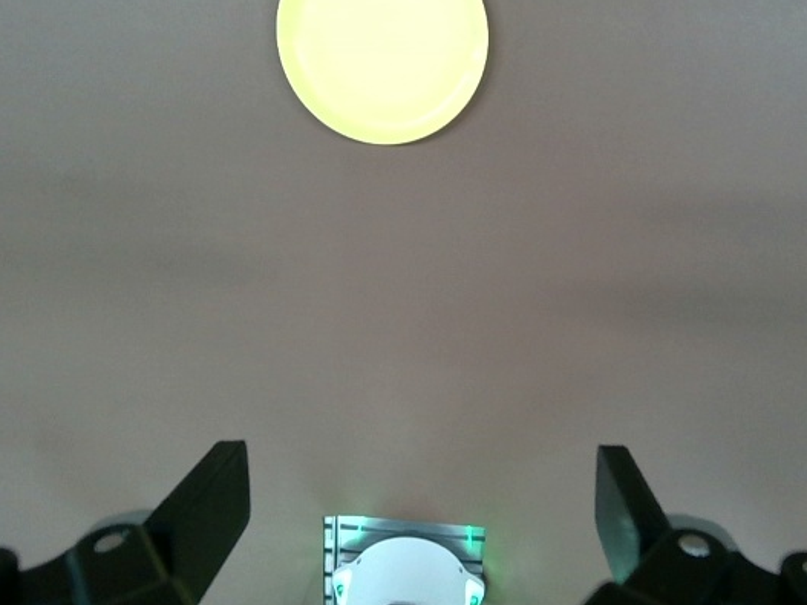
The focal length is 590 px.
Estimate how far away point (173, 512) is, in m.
0.116
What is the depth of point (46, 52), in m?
0.539
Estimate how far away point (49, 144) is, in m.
0.567
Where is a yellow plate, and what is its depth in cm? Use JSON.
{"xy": [380, 13], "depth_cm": 52.0}
